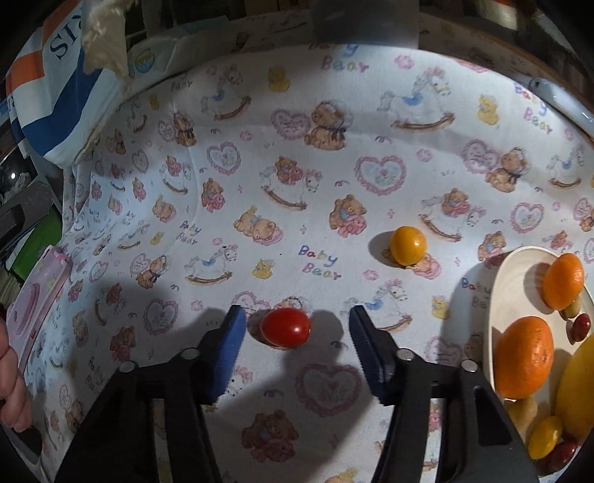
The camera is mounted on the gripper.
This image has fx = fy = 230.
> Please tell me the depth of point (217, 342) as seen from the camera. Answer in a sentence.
The distance between the lens and point (217, 342) is 8.1 cm.
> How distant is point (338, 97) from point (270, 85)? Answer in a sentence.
The distance separating point (270, 85) and point (338, 97) is roughly 4.6 cm.
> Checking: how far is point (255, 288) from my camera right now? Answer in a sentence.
Looking through the camera, point (255, 288) is about 15.8 cm away.
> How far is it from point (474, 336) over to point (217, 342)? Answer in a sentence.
Point (474, 336) and point (217, 342) sit about 15.6 cm from each other.
